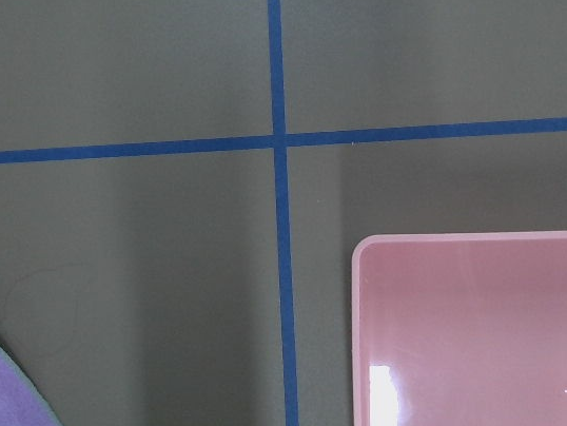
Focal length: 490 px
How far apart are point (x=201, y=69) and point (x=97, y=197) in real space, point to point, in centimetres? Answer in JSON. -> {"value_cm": 13.3}
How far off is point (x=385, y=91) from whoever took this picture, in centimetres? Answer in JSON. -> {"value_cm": 37.4}
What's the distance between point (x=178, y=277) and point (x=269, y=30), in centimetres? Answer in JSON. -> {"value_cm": 20.9}
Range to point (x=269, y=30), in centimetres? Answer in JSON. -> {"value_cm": 38.0}
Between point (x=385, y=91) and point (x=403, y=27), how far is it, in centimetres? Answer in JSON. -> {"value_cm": 5.1}
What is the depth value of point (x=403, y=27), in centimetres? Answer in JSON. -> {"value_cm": 37.2}
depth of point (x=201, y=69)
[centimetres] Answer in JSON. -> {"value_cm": 38.4}
